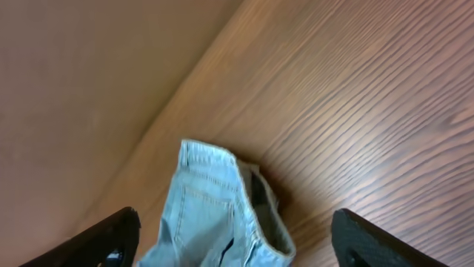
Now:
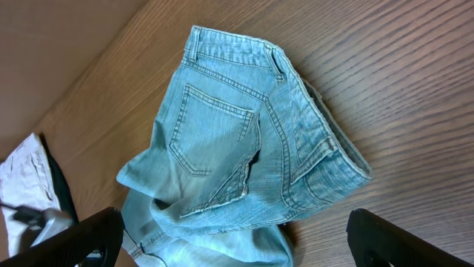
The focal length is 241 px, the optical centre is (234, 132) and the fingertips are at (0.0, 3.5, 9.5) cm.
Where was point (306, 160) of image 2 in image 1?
[248, 247]
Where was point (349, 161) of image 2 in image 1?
[270, 247]
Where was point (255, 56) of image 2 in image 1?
[224, 161]
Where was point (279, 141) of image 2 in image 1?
[243, 230]
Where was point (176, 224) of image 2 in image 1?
out of view
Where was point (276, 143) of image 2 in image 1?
[241, 231]
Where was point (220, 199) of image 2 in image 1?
out of view
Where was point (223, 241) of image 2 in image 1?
out of view
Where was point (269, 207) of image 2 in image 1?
out of view
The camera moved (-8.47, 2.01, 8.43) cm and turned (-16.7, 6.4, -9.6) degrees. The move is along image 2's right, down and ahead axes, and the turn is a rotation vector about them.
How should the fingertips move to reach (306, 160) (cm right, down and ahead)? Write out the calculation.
Same point in image 1: (248, 247)
Lens distortion: small
With the camera's turn undone = (248, 247) rotated by (16.7, -6.4, 9.6) degrees = (209, 168)
Shift in x = 209 - 306 = -97 px
Pixels from centre = 209 - 234 = -25 px
Depth = (focal length · move right - pixels from centre · move ahead) / shift = (241 · (-8.47) - (-25) · 8.43) / (-97) = (-2041.27 - (-210.75)) / (-97) = -1830.52 / (-97) = 18.9 cm
Right of the camera = (x - centre x) · depth / focal length = (306 - 234) · 18.9 / 241 = 5.6 cm
Down from the camera = (y - centre y) · depth / focal length = (160 - 132) · 18.9 / 241 = 2.2 cm
From the fingertips = (right, down, depth) - fingertips = (5.6, 2.2, 18.9) - (0.0, 3.5, 9.5) = (5.6, -1.3, 9.4) cm
Between the fingers? no
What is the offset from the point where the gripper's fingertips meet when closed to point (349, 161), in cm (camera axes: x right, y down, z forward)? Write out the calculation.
Same point in image 1: (270, 247)
Lens distortion: small
With the camera's turn undone = (270, 247) rotated by (16.7, -6.4, 9.6) degrees = (229, 171)
Shift in x = 229 - 349 = -120 px
Pixels from centre = 229 - 234 = -5 px
Depth = (focal length · move right - pixels from centre · move ahead) / shift = (241 · (-8.47) - (-5) · 8.43) / (-120) = (-2041.27 - (-42.15)) / (-120) = -1999.12 / (-120) = 16.7 cm
Right of the camera = (x - centre x) · depth / focal length = (349 - 234) · 16.7 / 241 = 8.0 cm
Down from the camera = (y - centre y) · depth / focal length = (161 - 132) · 16.7 / 241 = 2.0 cm
From the fingertips = (right, down, depth) - fingertips = (8.0, 2.0, 16.7) - (0.0, 3.5, 9.5) = (8.0, -1.5, 7.2) cm
Between the fingers? no
